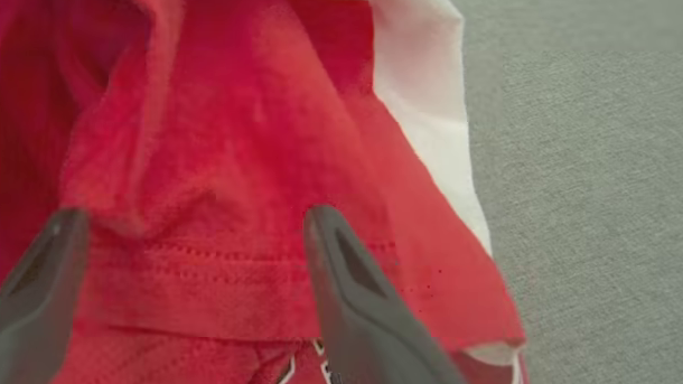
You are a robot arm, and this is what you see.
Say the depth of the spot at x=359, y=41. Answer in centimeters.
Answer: 14.7 cm.
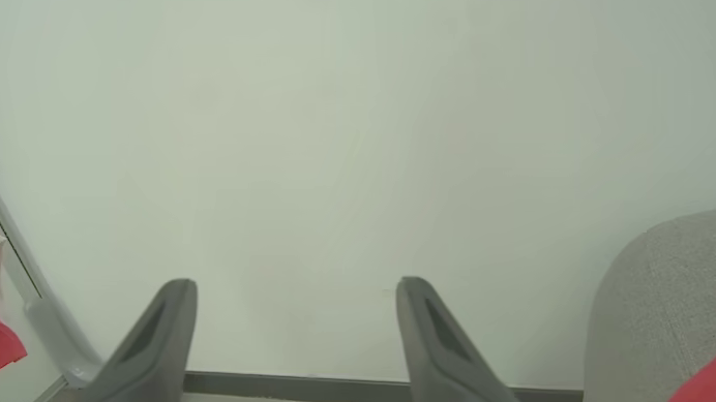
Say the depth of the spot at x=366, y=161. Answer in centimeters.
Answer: 60.3 cm.
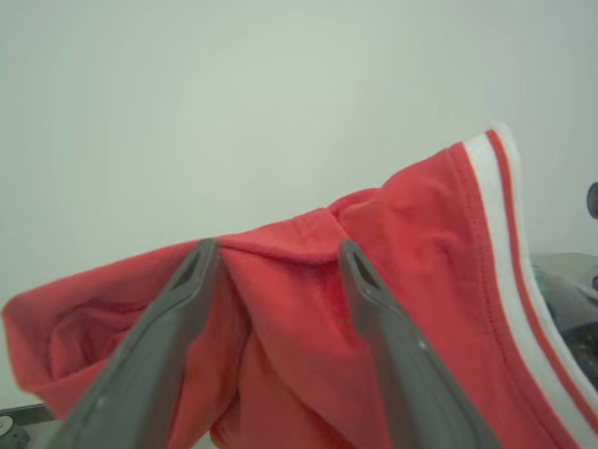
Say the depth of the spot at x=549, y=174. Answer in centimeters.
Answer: 94.9 cm.
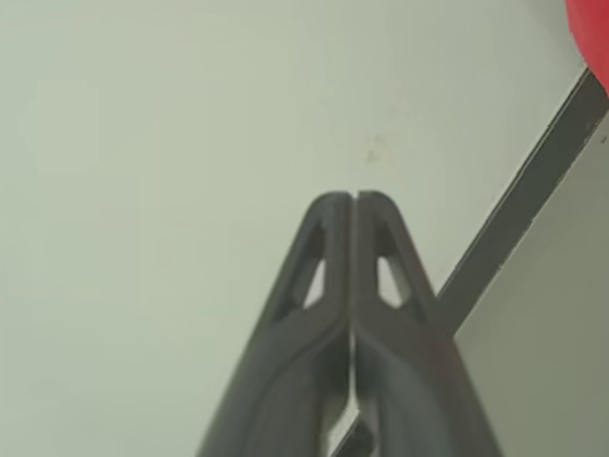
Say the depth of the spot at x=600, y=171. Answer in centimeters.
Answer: 69.2 cm.
